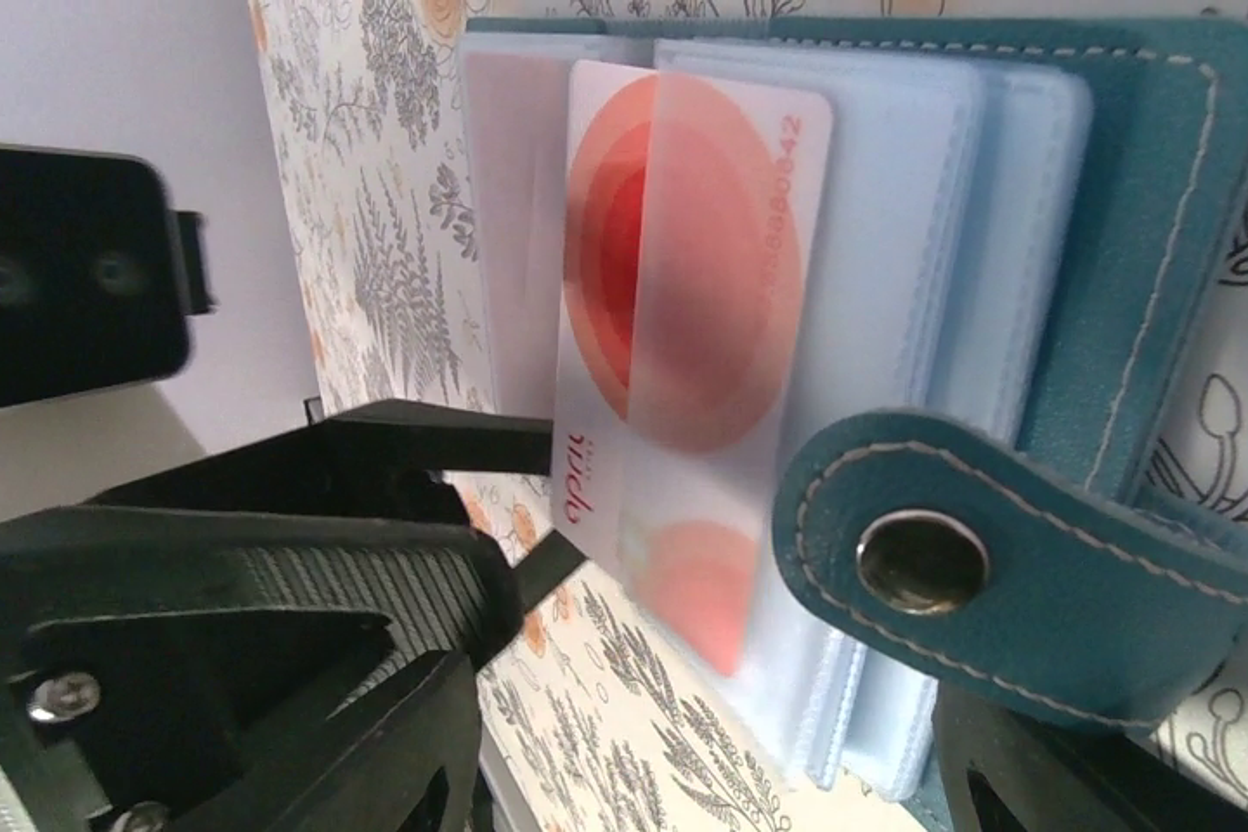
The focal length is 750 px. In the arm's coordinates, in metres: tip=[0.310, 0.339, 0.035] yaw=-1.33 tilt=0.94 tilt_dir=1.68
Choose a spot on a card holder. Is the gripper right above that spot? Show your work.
Card holder: pixel (1143, 208)
Going straight down, the gripper lands at: (795, 649)
Gap right in the picture ≈ 0.032 m
Gap up in the picture ≈ 0.059 m
Picture right, in the arm's axes = (cos(yaw), sin(yaw)) = (cos(-1.33), sin(-1.33)) = (0.238, -0.971)
Picture up, in the arm's axes = (-sin(yaw), cos(yaw)) = (0.971, 0.238)
Move = gap right * picture right + gap up * picture up = 0.032 * (0.238, -0.971) + 0.059 * (0.971, 0.238) = (0.065, -0.017) m
New position = tip + move = (0.310, 0.339) + (0.065, -0.017) = (0.375, 0.322) m
Length of the move = sqrt(0.065^2 + (-0.017)^2) = 0.067 m
Lined up (within 0.02 m)? 0.067 >= 0.02, so no
